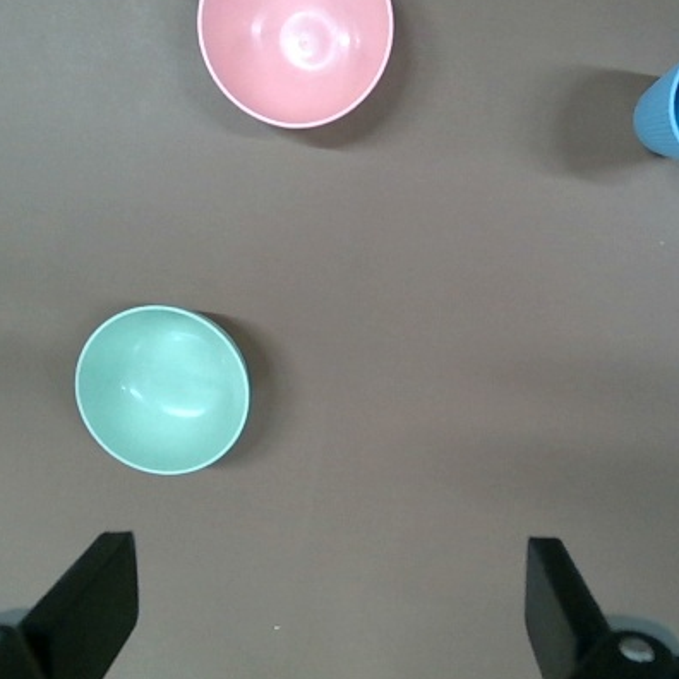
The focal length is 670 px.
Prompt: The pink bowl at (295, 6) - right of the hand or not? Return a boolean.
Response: false

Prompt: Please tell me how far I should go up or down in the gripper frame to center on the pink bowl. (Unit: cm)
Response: 24.5 up

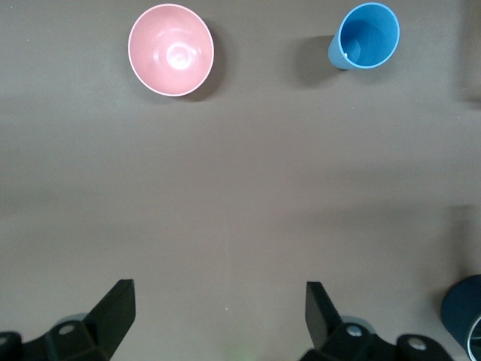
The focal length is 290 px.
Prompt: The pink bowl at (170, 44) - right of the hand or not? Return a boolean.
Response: false

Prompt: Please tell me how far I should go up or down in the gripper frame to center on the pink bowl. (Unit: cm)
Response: 25.1 up

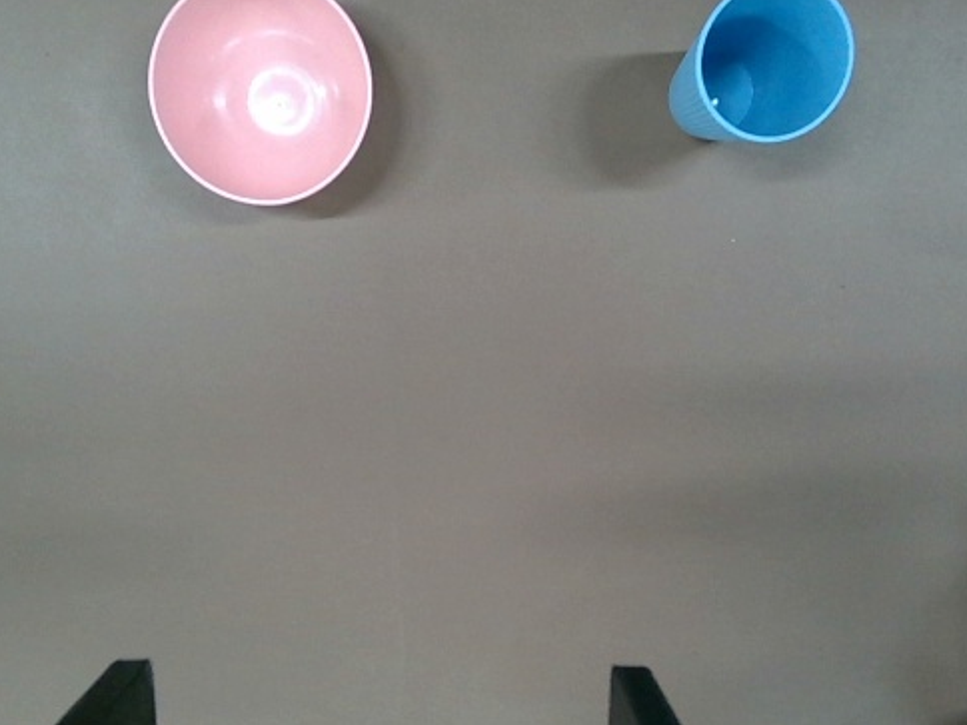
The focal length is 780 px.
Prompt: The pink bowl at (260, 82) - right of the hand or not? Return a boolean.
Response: false

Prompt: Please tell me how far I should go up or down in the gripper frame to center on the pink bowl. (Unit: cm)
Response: 22.6 up

